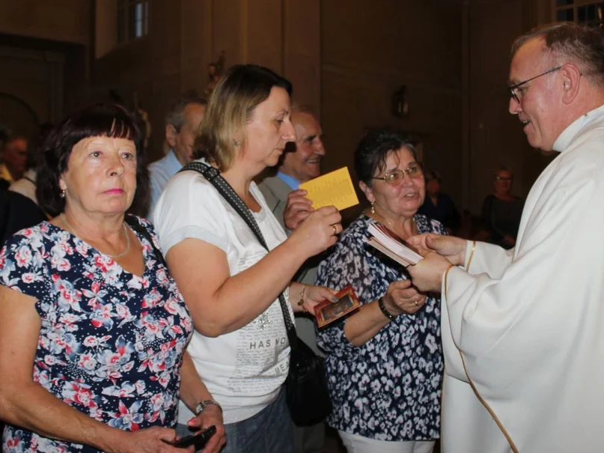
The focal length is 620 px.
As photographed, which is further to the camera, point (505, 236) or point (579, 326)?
point (505, 236)

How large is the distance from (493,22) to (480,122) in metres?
2.17

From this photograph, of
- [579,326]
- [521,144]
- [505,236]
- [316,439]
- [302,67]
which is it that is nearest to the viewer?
[579,326]

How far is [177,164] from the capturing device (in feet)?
15.0

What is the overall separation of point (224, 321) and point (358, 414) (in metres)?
1.01

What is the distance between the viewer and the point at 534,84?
7.45ft

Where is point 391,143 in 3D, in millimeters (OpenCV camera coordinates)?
(447, -414, 3059)

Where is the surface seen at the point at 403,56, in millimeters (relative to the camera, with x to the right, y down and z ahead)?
(2069, -3456, 12459)

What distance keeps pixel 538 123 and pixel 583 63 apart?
0.26 metres

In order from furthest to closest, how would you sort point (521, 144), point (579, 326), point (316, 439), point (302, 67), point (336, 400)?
point (521, 144)
point (302, 67)
point (316, 439)
point (336, 400)
point (579, 326)

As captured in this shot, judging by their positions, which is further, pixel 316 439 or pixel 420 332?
pixel 316 439

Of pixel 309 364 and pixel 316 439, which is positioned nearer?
pixel 309 364

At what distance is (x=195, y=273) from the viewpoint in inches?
80.3

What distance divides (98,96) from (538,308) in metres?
13.5

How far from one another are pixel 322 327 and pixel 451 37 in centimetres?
1239

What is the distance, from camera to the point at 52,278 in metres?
1.84

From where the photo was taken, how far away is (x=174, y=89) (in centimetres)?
1093

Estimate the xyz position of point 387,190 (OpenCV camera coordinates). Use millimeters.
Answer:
(415, -175, 2997)

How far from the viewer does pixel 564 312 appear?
1900mm

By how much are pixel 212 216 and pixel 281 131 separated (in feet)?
1.53

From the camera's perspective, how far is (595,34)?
88.6 inches

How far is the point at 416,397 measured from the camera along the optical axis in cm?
275

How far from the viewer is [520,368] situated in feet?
6.47
